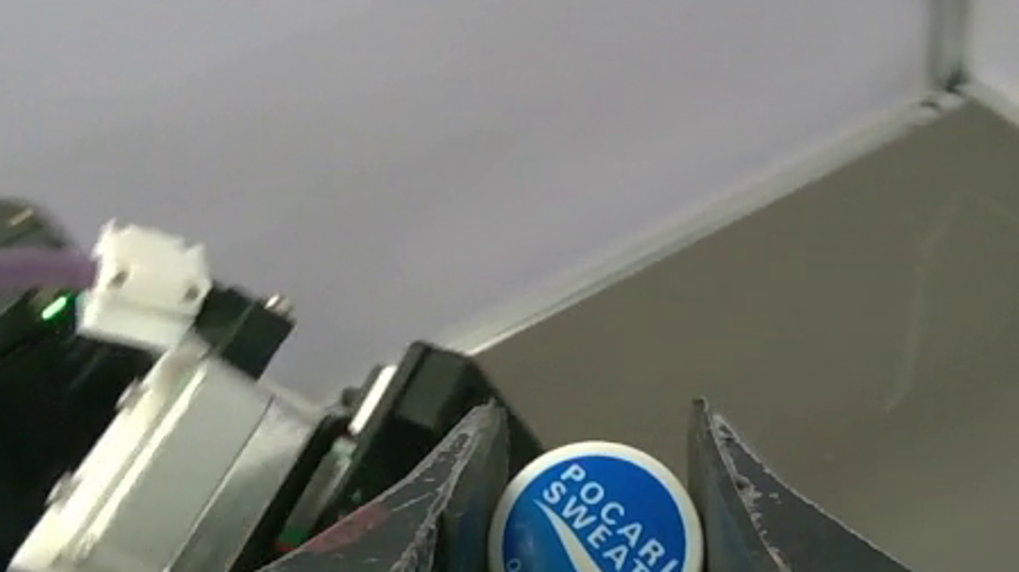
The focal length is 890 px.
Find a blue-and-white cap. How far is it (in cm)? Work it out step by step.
Position in the image: (595, 541)
Endpoints: (491, 561), (702, 561)
Size in the image = 702 - 491 = 211 px
Actual size: about 2.7 cm
Distance = focal length * actual size / size in the image = 890 * 2.7 / 211 = 11.4 cm
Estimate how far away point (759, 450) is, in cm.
63.8
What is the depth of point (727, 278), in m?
0.753
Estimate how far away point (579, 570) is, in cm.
11.2
